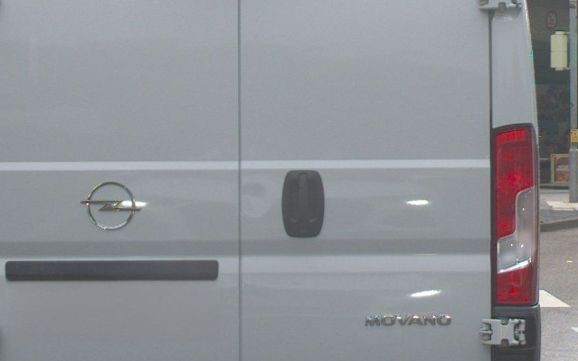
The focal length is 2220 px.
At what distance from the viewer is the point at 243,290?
7331 millimetres

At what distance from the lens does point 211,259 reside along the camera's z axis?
7.32 m

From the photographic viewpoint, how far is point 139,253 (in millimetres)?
7292

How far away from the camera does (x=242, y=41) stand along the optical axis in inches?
287

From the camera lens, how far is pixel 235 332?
23.9 feet

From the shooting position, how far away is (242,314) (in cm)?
732

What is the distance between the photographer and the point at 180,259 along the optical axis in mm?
7286

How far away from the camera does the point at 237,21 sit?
23.9 ft

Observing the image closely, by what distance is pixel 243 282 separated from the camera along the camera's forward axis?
7.32 m
